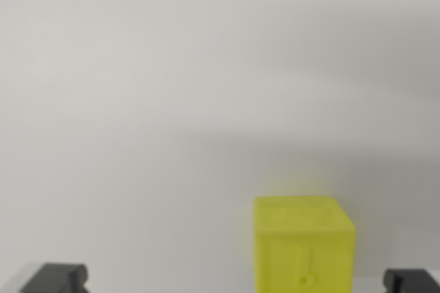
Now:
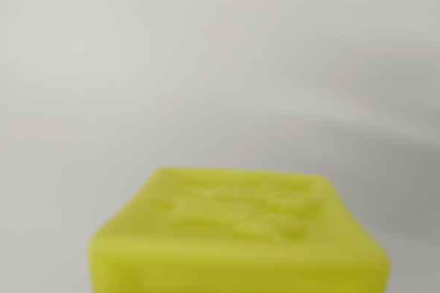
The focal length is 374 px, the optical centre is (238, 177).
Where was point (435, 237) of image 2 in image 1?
out of view
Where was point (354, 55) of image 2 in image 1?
[428, 124]
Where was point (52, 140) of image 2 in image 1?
[78, 249]
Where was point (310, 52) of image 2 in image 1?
[375, 125]
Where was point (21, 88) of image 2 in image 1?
[37, 196]
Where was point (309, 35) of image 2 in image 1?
[372, 106]
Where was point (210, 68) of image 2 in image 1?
[256, 153]
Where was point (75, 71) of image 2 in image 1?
[98, 171]
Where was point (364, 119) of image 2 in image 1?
out of view
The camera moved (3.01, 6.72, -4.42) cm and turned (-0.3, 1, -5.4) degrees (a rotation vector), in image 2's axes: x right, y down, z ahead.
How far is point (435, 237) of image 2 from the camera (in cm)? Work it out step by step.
Match in image 1: out of view, so can't triangulate
Estimated depth ≈ 31.7 cm
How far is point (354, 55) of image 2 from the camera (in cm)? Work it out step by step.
Match in image 1: (428, 124)
Lens distortion: small
Corrected for the turn = (428, 124) rotated by (0.3, -1, 5.4) degrees = (424, 140)
Shift in y = 140 − 55 = 85 px
Pixels from centre = 140 − 177 = -37 px
Depth = (focal length × move down − pixels from centre × move ahead) / shift = (374 × 6.72 − (-37) × (-4.42)) / 85 = (2513.28 − 163.54) / 85 = 2349.74 / 85 = 27.6 cm
